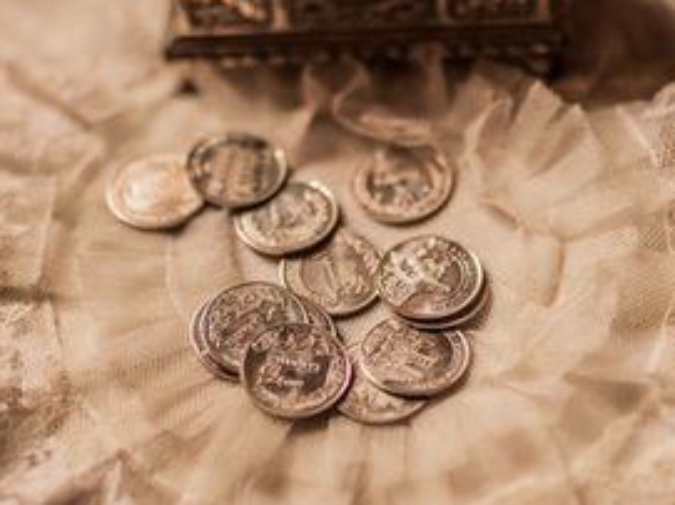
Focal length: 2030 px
Estimate how far from the lens the silver coin at (240, 322) is. Give it in centimeters. Round it.
33 cm
Pixel (611, 404): more than 60 cm from the lens or not?
no
distance camera pixel (31, 473)
Give it in centimeters. Round it.
30 cm
how far away is pixel (666, 197) from the camera in this shot
Give it in centimeters. Round it.
33 cm
Tell me the distance from the viewpoint to pixel (574, 498). Give it in centimeters. Round it.
30 cm
